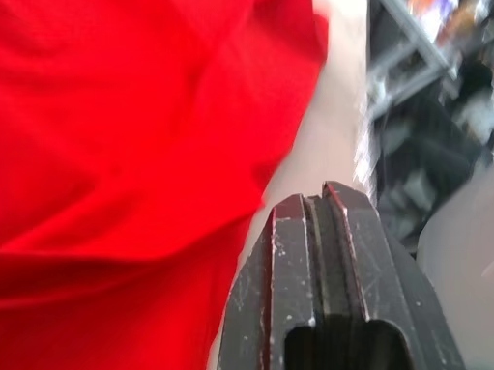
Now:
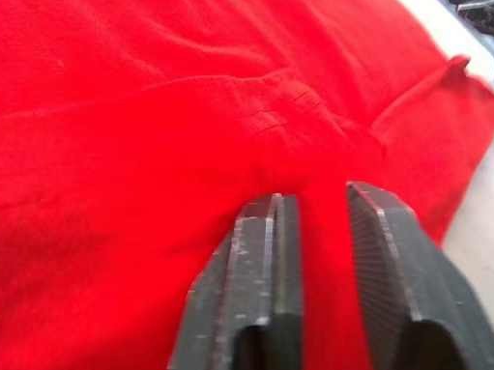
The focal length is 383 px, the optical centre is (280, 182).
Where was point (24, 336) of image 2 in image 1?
out of view
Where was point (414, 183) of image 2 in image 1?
[240, 171]
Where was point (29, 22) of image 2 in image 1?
out of view
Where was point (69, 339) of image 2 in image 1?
out of view
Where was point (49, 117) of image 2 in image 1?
out of view
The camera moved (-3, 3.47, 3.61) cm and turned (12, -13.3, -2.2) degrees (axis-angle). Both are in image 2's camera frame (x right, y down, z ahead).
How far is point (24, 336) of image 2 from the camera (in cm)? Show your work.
Match in image 1: out of view, so can't triangulate
Depth ≈ 6.2 cm
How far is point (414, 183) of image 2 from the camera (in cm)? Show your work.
Match in image 1: (240, 171)
Lens distortion: small
Corrected for the turn = (240, 171) rotated by (-12, 13.3, 2.2) degrees = (329, 253)
Shift in x = 329 − 414 = -85 px
Pixels from centre = 329 − 280 = 49 px
Depth = (focal length × move right − pixels from centre × move ahead) ÷ shift = (383 × (-3) − 49 × 3.61) ÷ (-85) = (-1149 − 176.89) ÷ (-85) = -1325.89 ÷ (-85) = 15.6 cm
